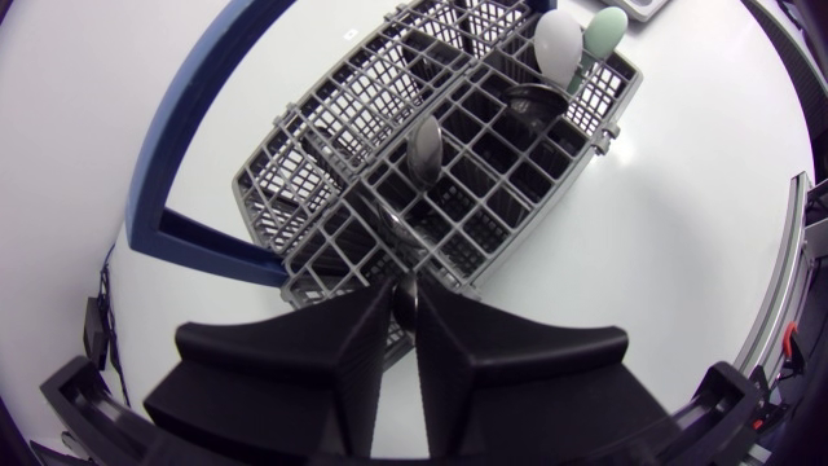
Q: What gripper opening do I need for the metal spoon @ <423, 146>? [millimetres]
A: about 14 mm
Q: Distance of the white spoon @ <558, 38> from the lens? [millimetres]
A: about 98 mm
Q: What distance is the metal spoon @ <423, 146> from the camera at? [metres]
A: about 0.110 m
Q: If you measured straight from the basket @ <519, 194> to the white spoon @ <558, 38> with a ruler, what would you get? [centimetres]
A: about 7.3 cm
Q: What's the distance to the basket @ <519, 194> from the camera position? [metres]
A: about 0.115 m
